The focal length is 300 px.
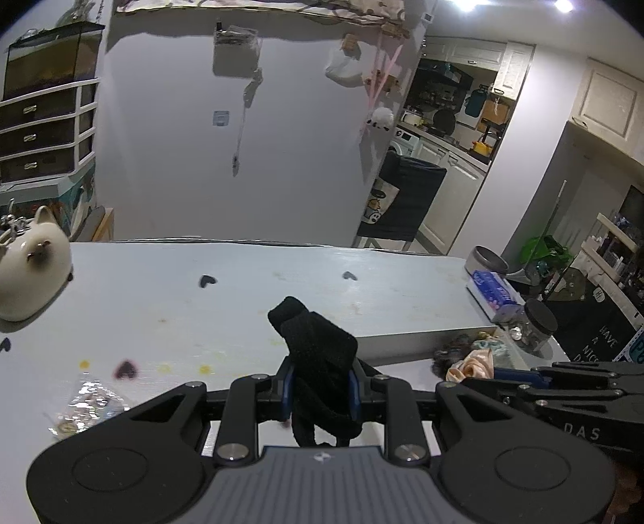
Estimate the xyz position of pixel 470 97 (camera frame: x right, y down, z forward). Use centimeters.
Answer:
(148.2, -195.0, 223.4)

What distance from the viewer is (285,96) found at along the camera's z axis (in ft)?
2.886

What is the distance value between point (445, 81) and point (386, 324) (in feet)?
10.195

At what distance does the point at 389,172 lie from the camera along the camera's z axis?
4.170ft

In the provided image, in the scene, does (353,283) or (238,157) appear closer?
(353,283)

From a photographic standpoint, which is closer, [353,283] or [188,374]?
[188,374]

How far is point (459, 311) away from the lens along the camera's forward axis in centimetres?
57.1

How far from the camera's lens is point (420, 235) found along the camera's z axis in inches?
99.82

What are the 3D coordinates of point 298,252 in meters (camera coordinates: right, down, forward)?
(-0.044, -0.082, 0.578)

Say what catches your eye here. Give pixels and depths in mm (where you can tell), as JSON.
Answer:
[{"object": "scrunchie", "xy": [471, 364]}, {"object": "metal tin", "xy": [485, 260], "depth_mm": 656}, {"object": "pale blue table", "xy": [169, 306], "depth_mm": 391}, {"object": "black knitted glove", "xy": [317, 355], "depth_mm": 131}, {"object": "glass jar", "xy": [531, 327]}, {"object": "crumpled clear plastic bag", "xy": [84, 407]}]

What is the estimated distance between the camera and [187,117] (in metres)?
0.827

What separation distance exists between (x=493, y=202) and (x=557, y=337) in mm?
987

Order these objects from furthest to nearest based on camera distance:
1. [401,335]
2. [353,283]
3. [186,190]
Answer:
1. [186,190]
2. [353,283]
3. [401,335]

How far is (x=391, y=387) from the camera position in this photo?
102mm

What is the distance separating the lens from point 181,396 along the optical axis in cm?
8.5

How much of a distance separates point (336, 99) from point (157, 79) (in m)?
0.644

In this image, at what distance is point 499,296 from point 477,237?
1.578 meters

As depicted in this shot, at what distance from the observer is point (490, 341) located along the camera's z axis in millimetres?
454
